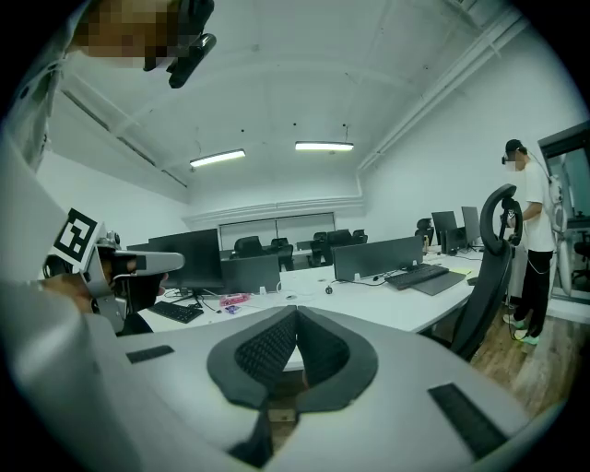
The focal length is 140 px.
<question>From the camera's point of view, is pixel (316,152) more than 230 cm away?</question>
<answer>Yes.</answer>
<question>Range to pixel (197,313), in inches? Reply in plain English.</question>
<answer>In this image, the depth of pixel (197,313) is roughly 23.0 in.</answer>
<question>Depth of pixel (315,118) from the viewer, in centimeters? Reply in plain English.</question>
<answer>Along the camera's viewing axis, pixel (315,118) is 227.2 cm out.</answer>
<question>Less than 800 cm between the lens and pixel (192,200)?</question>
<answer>Yes.</answer>
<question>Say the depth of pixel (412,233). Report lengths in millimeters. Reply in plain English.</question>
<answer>The z-distance from the camera to pixel (412,233) is 2278 mm.</answer>
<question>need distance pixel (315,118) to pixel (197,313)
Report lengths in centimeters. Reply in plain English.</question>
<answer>The real-world distance between pixel (315,118) and pixel (197,313) is approximately 336.8 cm.</answer>
